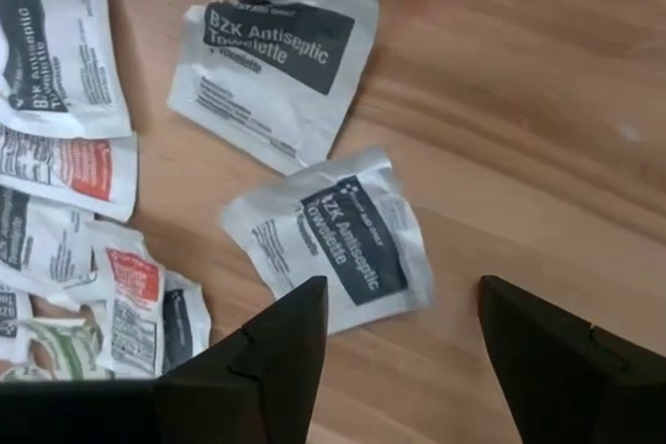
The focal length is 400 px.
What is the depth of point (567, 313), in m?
0.080
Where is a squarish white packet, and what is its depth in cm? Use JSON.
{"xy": [333, 241], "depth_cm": 11.2}
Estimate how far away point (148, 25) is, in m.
0.113
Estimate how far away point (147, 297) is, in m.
0.136
